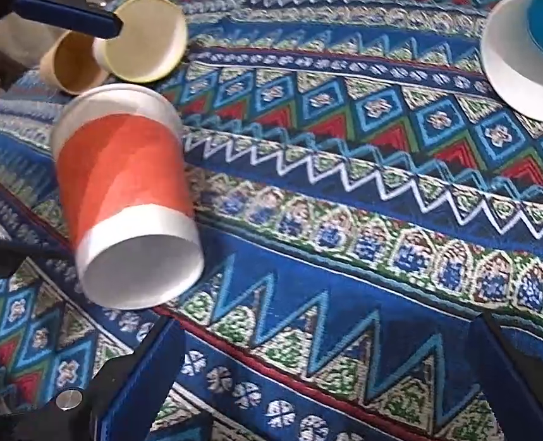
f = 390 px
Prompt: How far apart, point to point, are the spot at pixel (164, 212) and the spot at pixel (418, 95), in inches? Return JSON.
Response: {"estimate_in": 6.3}

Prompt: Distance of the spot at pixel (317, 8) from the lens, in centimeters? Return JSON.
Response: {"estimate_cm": 32.6}

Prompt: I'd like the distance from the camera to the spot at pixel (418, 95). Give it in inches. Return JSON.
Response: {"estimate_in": 8.3}

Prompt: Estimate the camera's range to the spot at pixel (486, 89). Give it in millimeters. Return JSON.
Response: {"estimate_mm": 198}

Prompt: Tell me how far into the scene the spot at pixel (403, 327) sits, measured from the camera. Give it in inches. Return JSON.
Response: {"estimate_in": 5.3}

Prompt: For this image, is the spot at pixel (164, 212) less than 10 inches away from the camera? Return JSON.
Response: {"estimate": true}

